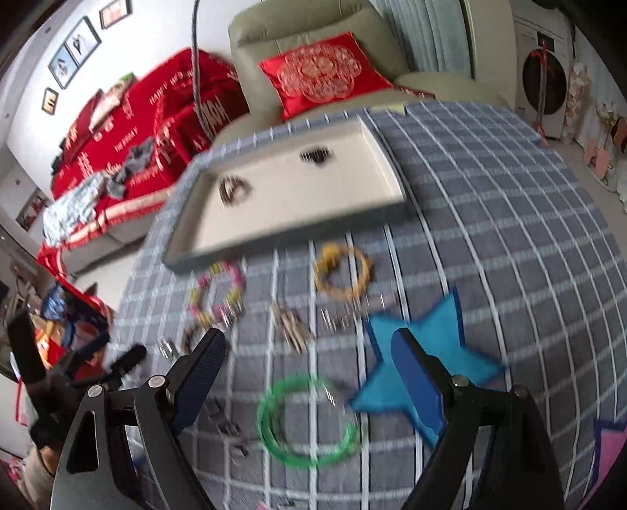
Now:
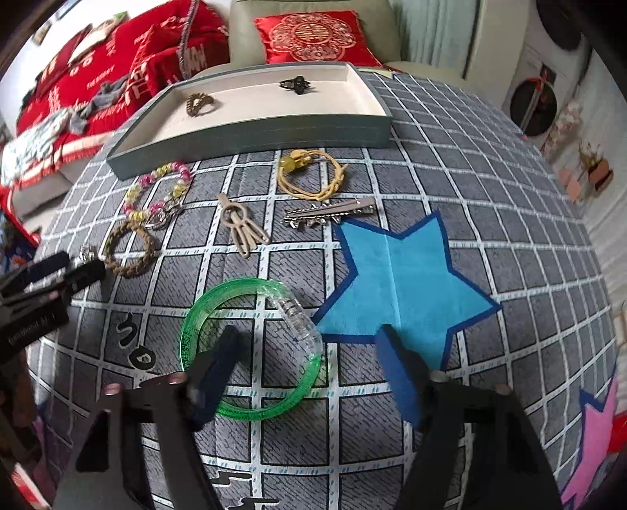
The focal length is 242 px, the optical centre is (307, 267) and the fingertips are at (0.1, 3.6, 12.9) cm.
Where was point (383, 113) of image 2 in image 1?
[400, 193]
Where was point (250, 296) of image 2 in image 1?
[305, 388]
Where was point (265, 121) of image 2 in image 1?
[294, 226]
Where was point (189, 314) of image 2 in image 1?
[262, 404]
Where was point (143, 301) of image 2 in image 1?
[225, 391]
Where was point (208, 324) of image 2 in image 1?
[277, 409]
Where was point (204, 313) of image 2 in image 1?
[273, 402]
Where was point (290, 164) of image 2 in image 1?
[322, 266]
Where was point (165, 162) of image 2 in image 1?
[214, 261]
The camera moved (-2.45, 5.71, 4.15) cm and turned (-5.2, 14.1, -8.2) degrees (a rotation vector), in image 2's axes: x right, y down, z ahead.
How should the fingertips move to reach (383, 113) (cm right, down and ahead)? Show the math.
Same point in image 1: (400, 193)
Lens distortion: too large to triangulate
Depth by eye ~ 18.7 cm
Right of the camera ~ 7.3 cm
Down from the camera ~ -14.6 cm
Offset = (right, down, depth) - fingertips = (7.3, -14.6, 18.7) - (0.1, 3.6, 12.9) = (7.2, -18.2, 5.8) cm
Would the fingertips close on that exact spot? no
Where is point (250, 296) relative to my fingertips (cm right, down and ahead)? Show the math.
Same point in image 1: (305, 388)
Lens distortion: too large to triangulate
Depth by eye ~ 13.6 cm
Right of the camera = (x - centre x) * depth / focal length = (250 - 307) * 13.6 / 242 = -3.2 cm
Down from the camera = (y - centre y) * depth / focal length = (296 - 267) * 13.6 / 242 = 1.6 cm
Offset = (right, down, depth) - fingertips = (-3.2, 1.6, 13.6) - (0.1, 3.6, 12.9) = (-3.3, -2.0, 0.7) cm
Would the fingertips close on that exact spot? maybe
